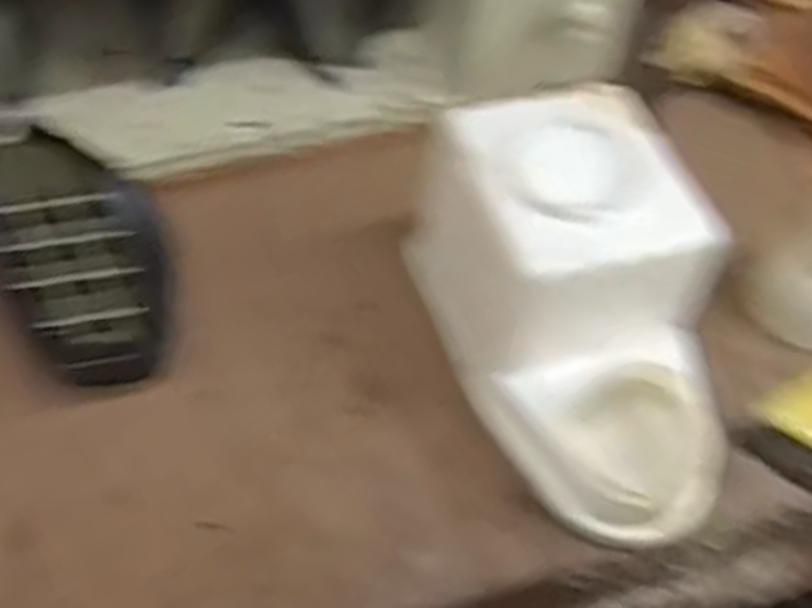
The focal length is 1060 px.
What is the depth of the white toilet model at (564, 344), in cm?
51.6
